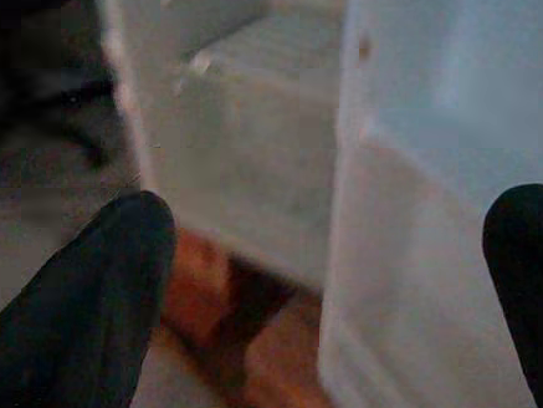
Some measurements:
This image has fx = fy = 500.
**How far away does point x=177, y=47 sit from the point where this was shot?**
It's about 696 mm away.

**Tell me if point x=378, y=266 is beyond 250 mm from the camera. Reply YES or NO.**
YES

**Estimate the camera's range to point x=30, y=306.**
Point x=30, y=306 sits about 66 mm away.

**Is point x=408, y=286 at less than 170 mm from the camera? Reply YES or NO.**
NO

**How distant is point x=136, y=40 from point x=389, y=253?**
444 mm or so.

